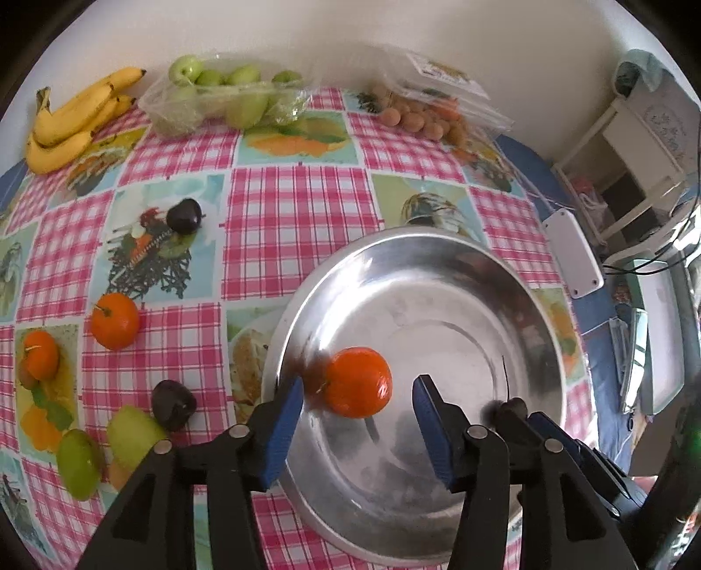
Query: Depth reading at the orange mandarin at pixel [359, 382] (millimeters)?
Result: The camera is 138 millimetres from the orange mandarin at pixel [359, 382].
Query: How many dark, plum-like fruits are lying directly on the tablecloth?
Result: There are two dark fruits lying on the tablecloth.
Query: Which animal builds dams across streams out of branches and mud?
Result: Beavers build dams out of branches and mud.
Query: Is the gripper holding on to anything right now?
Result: No, its two blue-tipped fingers are open and not holding anything.
Query: Which is further off, the surface at [504, 122] or the large steel bowl at pixel [460, 263]?
Result: Looks like the surface at [504, 122].
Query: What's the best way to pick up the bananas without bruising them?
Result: Lift gently by the stem.
